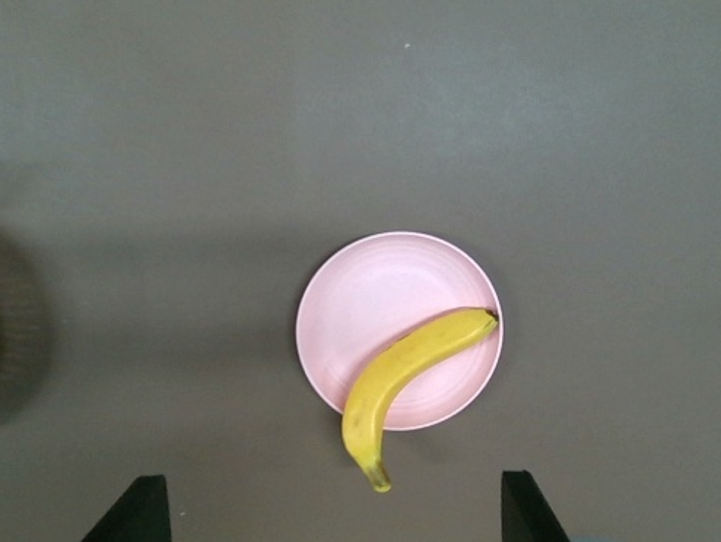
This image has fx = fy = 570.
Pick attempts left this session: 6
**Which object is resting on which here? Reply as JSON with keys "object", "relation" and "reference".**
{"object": "banana", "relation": "on", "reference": "plate"}

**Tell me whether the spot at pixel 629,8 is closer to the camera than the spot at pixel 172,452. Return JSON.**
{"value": true}

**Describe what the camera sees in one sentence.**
A yellow banana lies across a pink plate on a plain grey surface, with two dark gripper fingers at the bottom edge and a dark, ridged round object partly in view at the left.

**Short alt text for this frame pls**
Banana on a pink plate

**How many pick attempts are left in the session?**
There are 6 pick attempts left.

